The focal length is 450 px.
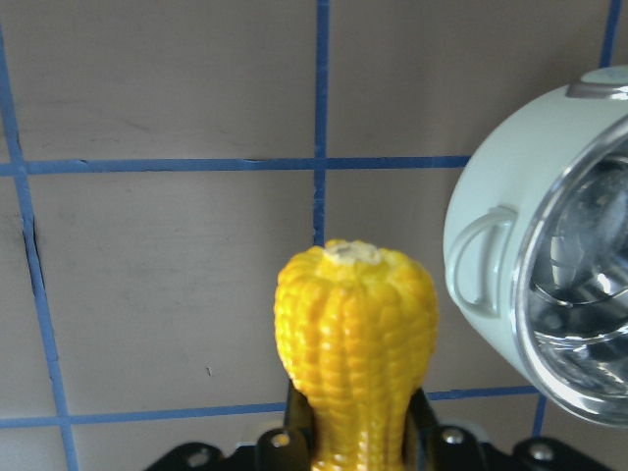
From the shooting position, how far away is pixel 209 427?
0.45 metres

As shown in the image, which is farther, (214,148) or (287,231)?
(287,231)

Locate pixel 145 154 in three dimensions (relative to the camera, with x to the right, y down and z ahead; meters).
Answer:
(-0.139, -0.064, 0.365)

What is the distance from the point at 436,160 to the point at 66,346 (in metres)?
0.37

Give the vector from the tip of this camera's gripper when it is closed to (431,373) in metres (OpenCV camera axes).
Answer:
(0.101, 0.081, 0.294)

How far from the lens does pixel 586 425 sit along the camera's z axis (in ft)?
1.63

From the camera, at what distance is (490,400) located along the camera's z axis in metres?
0.47

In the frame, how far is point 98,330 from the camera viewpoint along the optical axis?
405 millimetres

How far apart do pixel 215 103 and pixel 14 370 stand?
30.2cm

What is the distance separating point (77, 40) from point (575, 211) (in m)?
0.41

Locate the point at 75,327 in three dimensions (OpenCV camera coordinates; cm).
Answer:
(-21.6, 8.2, 40.2)

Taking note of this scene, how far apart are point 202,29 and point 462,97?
214 mm

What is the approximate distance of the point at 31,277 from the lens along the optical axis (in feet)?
1.26

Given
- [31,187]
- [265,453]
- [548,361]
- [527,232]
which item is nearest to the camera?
[265,453]

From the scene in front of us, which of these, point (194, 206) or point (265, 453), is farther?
point (194, 206)

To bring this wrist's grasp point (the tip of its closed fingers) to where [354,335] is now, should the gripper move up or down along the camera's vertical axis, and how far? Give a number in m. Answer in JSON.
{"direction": "up", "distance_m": 0.032}

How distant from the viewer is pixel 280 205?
0.39 metres

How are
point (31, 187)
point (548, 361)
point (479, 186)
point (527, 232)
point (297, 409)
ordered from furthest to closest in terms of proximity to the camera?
point (31, 187) > point (479, 186) > point (548, 361) > point (527, 232) > point (297, 409)

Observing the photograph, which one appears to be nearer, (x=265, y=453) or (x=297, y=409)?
(x=265, y=453)

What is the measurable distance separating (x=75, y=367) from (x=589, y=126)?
1.479 feet

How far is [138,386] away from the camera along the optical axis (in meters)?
0.43

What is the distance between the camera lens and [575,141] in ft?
0.89

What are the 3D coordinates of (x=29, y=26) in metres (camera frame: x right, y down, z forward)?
(-0.211, -0.152, 0.330)

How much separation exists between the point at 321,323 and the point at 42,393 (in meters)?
0.41

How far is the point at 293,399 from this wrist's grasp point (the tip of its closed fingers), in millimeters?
32

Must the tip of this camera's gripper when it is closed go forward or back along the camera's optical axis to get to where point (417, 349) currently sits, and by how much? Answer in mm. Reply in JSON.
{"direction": "back", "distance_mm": 30}

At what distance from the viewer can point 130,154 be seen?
36.4cm
